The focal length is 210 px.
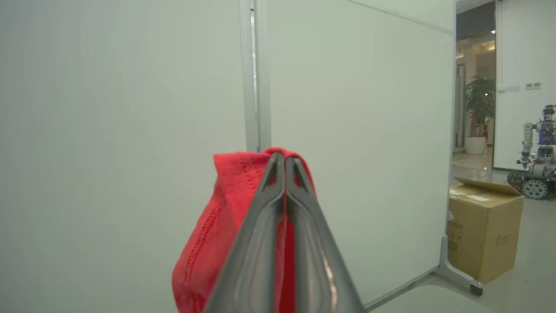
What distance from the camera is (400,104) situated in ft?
2.414

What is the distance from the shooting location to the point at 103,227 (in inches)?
16.13

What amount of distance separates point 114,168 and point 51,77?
0.637 ft

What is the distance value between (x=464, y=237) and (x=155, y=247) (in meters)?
1.233

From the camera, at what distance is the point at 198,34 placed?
43.7 centimetres

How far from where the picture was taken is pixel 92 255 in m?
0.393

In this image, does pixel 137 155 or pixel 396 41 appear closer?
pixel 137 155

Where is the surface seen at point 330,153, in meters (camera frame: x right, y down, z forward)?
(0.155, 0.006, 0.634)

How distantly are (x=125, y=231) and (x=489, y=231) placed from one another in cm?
128.9

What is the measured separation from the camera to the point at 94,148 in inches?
15.64

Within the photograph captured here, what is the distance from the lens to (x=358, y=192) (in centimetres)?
70.3

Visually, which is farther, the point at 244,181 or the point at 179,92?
the point at 179,92

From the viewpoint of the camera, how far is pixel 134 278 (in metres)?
0.424

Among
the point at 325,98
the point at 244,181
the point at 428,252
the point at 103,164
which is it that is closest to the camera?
the point at 244,181

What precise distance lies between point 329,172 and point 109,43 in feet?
1.971

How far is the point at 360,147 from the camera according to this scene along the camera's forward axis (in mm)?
682

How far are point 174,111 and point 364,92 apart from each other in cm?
54.1

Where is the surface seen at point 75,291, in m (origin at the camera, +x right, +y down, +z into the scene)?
(-0.382, 0.263, 0.372)

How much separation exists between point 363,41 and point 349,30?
0.060 metres

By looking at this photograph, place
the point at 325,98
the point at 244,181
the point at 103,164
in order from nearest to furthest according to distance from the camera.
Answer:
the point at 244,181 → the point at 103,164 → the point at 325,98

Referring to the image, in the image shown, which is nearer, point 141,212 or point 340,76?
point 141,212

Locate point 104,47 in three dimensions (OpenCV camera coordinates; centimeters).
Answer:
(-32.9, -19.7, 38.5)

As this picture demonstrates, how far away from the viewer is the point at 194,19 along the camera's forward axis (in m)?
0.429
